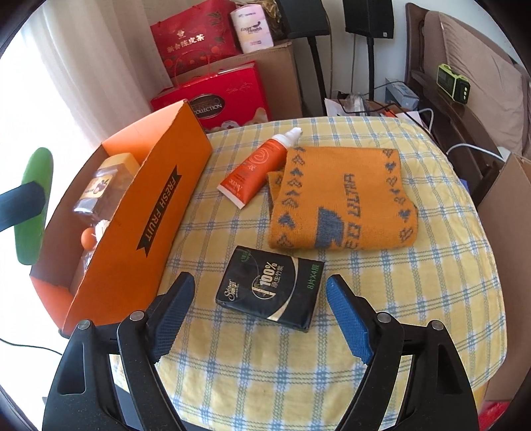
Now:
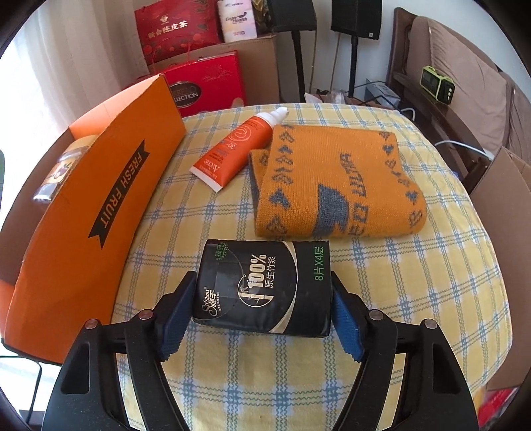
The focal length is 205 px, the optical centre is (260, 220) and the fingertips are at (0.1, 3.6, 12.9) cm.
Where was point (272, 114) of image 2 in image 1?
[287, 135]
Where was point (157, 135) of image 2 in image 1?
[187, 159]
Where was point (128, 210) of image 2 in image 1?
[166, 224]
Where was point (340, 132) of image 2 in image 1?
[346, 153]
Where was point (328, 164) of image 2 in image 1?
[331, 186]
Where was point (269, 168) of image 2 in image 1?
[281, 191]
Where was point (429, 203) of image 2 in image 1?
[429, 216]
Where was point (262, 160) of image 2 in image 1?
[277, 182]
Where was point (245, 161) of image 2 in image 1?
[264, 181]
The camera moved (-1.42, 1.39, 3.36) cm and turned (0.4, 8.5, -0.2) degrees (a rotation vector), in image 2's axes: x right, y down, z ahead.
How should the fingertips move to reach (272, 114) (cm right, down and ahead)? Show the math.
Same point in image 1: (287, 135)
Lens distortion: too large to triangulate
Depth by eye ≈ 19.6 cm
Right of the camera ≈ 1.3 cm
Down from the camera ≈ -11.3 cm
Offset = (right, down, depth) - fingertips = (1.3, -11.3, 19.6) - (0.1, 3.6, 12.9) = (1.2, -14.9, 6.7) cm
Between the fingers? no
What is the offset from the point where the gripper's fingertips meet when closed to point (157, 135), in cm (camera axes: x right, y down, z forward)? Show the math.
Same point in image 1: (187, 159)
Lens distortion: too large to triangulate
Depth by eye ≈ 17.1 cm
Right of the camera ≈ -10.2 cm
Down from the camera ≈ -8.3 cm
Offset = (right, down, depth) - fingertips = (-10.2, -8.3, 17.1) - (0.1, 3.6, 12.9) = (-10.3, -11.9, 4.2) cm
Between the fingers? no
